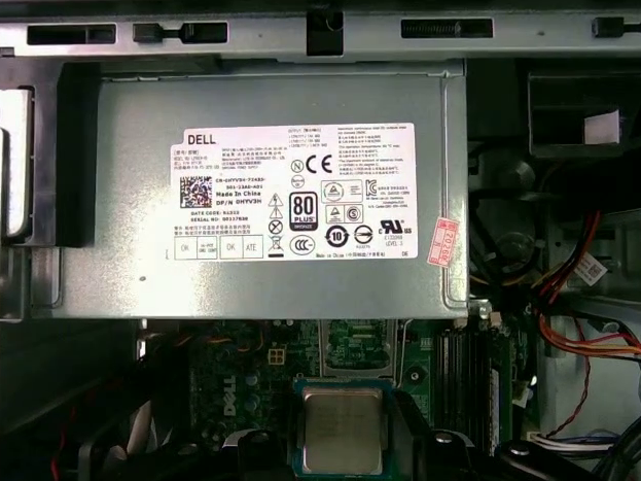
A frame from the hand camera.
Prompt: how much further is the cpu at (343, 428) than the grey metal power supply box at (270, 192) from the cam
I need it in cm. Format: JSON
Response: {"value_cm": 2.1}

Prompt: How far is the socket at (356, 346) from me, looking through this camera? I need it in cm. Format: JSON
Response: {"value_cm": 26.6}

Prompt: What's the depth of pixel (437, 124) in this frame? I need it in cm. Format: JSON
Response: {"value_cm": 12.8}

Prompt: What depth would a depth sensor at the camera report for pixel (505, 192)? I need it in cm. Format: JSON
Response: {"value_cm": 21.3}

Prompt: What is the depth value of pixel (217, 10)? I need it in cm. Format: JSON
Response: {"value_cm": 12.0}

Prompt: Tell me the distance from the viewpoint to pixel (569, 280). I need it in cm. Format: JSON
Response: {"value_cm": 27.0}

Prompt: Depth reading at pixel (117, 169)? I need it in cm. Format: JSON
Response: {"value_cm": 13.0}

